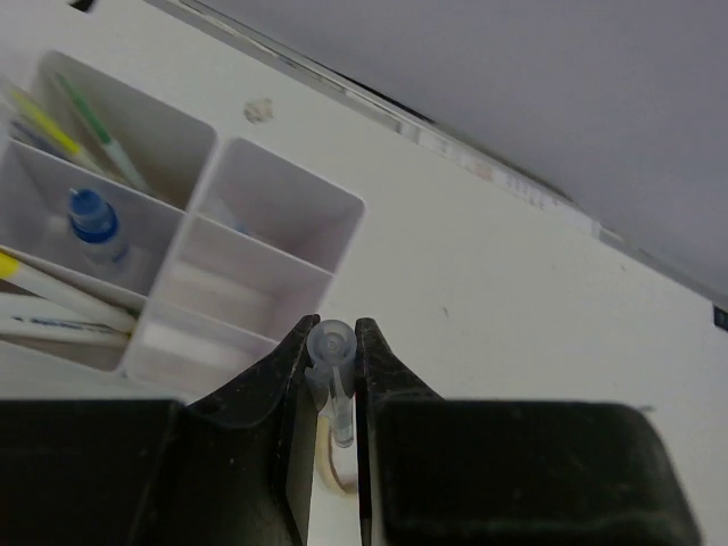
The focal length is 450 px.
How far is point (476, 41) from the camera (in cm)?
40.5
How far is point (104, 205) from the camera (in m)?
0.225
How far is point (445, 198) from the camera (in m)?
0.487
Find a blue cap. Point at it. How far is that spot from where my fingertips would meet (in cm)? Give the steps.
Where the fingertips would meet: pixel (339, 327), depth: about 14.9 cm
Blue cap: pixel (94, 222), depth: about 22.8 cm
Forward = object depth - fingertip depth = 22.8 - 14.9 = 7.9 cm
Right of the fingertips: about -12.9 cm
Down from the fingertips: about -4.5 cm
Total distance = sqrt(forward^2 + right^2 + down^2) = sqrt(7.9^2 + (-12.9)^2 + (-4.5)^2) = 15.8 cm
